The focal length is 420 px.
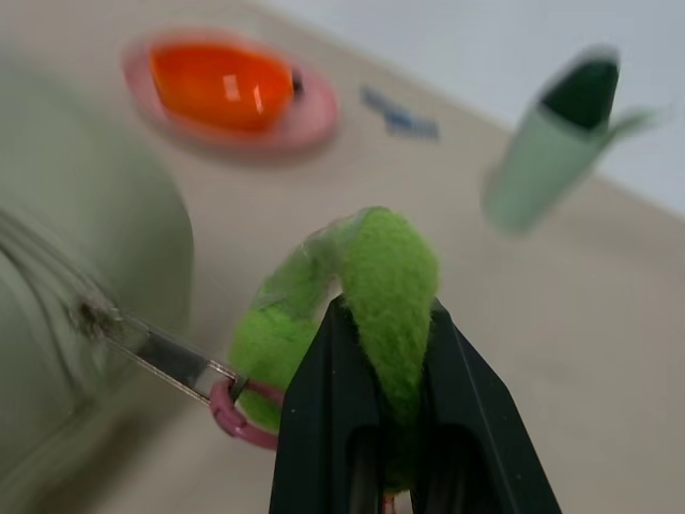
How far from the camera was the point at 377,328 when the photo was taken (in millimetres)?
68

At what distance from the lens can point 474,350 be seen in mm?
70

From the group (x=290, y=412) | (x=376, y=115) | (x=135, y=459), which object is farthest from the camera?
(x=376, y=115)

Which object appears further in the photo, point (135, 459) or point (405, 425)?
point (135, 459)

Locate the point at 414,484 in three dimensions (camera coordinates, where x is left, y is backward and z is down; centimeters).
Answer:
(-1.3, -6.8, 3.7)

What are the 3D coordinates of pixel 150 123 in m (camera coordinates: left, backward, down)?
(0.165, -0.370, -0.116)

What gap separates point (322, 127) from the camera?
403mm

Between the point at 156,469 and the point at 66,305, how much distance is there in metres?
0.111

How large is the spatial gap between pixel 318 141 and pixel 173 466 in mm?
326

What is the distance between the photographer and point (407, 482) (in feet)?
0.224

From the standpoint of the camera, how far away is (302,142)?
393mm

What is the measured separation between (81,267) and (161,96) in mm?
296

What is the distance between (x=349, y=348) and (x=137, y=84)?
393 millimetres

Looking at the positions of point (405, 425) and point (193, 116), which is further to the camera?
point (193, 116)

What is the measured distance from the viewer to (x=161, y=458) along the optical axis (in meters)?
0.187

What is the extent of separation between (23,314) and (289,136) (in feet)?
1.022

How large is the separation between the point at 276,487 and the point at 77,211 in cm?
10.0

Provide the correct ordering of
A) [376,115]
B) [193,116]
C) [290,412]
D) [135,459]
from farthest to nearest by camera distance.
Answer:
[376,115] > [193,116] > [135,459] > [290,412]

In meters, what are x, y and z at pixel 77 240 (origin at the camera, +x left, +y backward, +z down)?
(0.071, -0.114, -0.004)

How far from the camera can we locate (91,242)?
116 millimetres

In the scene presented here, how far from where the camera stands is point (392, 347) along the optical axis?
0.066m

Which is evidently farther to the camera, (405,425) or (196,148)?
(196,148)

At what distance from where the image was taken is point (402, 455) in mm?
67
